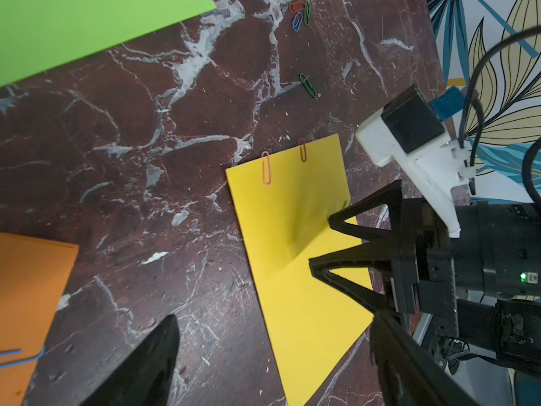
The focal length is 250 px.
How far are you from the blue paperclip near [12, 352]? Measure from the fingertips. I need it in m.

0.13 m.

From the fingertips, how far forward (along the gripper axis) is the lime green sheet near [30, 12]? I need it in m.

0.09 m.

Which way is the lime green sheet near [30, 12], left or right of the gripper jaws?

Left.

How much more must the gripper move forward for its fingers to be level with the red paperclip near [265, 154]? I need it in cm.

15 cm.

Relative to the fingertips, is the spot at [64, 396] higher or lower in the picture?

Lower.

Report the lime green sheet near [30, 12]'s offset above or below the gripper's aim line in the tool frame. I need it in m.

Up by 0.10 m.

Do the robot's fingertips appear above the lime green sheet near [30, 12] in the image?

No.

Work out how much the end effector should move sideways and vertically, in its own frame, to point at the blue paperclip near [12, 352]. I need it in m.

Left by 0.12 m, down by 0.03 m.

